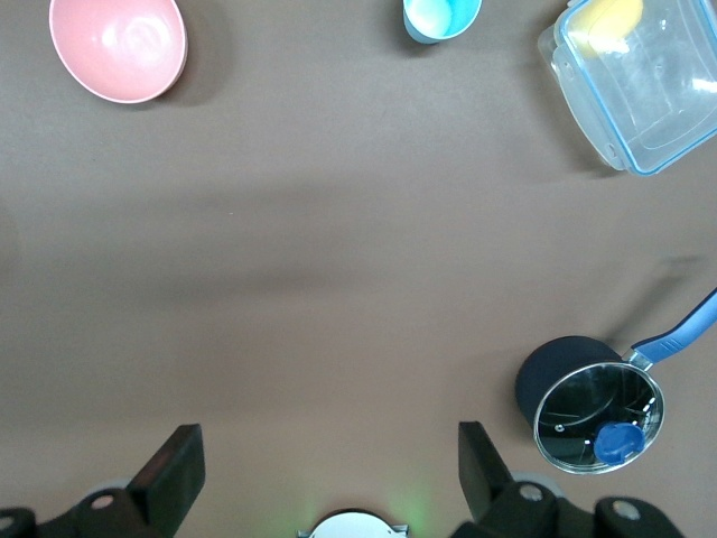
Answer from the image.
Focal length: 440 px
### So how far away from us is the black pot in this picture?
Roughly 0.605 metres.

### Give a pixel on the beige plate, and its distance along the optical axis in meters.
No beige plate in view, so I can't say.

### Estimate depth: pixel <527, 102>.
Somewhere near 0.521 metres.

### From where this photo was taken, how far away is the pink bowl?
It's roughly 0.483 metres from the lens.

